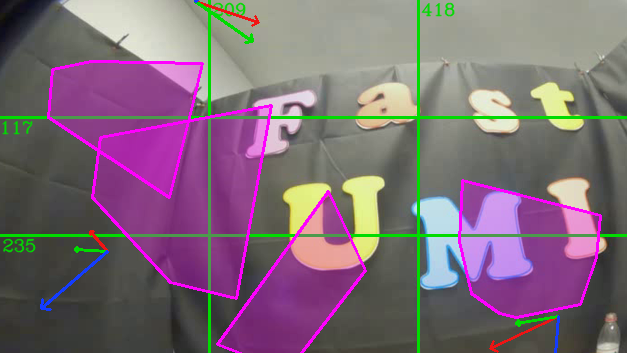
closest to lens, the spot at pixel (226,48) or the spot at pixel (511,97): The spot at pixel (511,97).
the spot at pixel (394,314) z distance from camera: 31.3 inches.
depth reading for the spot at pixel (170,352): 32.4 inches.
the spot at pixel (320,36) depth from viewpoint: 100.6 inches.
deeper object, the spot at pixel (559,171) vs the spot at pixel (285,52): The spot at pixel (285,52).
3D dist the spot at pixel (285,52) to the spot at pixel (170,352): 114.2 inches.
